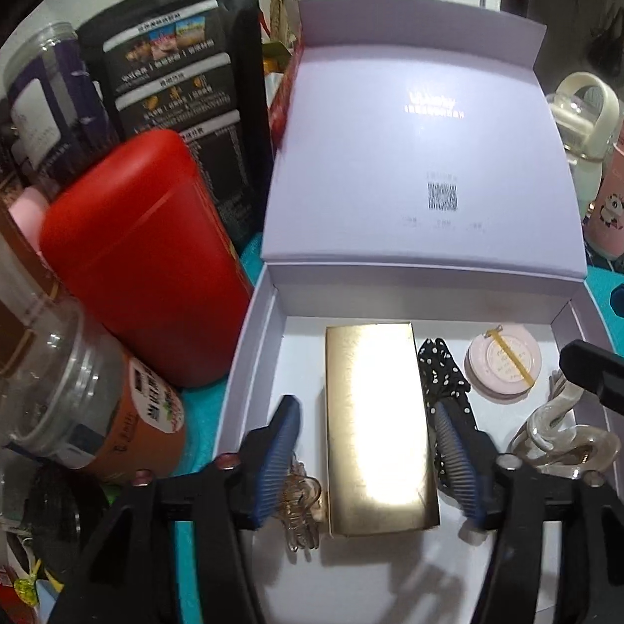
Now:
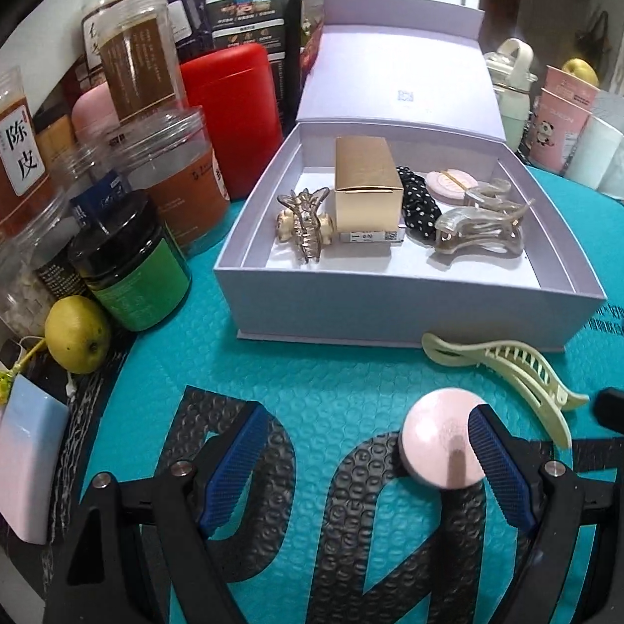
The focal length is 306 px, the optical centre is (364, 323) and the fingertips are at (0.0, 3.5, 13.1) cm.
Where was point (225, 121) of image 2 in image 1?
[141, 303]
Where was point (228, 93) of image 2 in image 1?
[134, 258]
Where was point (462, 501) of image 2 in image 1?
out of view
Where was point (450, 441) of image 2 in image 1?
out of view
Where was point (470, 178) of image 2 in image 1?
[529, 340]
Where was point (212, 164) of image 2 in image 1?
[137, 402]
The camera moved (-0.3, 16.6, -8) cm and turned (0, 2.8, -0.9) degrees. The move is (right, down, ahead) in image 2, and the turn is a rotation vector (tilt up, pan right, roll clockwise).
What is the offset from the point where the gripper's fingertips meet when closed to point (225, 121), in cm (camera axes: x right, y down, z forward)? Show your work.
In image 1: (141, 303)
Lens distortion: too large to triangulate
Depth: about 20.1 cm
Right of the camera: about -12.0 cm
Down from the camera: about -17.4 cm
From the fingertips = (right, down, depth) - fingertips = (-12.0, -17.4, 20.1) - (0.0, 3.5, 13.1) = (-12.0, -20.9, 7.0) cm
Between the fingers? no
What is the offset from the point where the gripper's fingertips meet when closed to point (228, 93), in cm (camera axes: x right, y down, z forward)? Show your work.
In image 1: (134, 258)
Lens distortion: too large to triangulate
Depth: about 18.3 cm
Right of the camera: about -11.4 cm
Down from the camera: about -19.3 cm
From the fingertips = (right, down, depth) - fingertips = (-11.4, -19.3, 18.3) - (0.0, 3.5, 13.1) = (-11.4, -22.8, 5.2) cm
Between the fingers? no
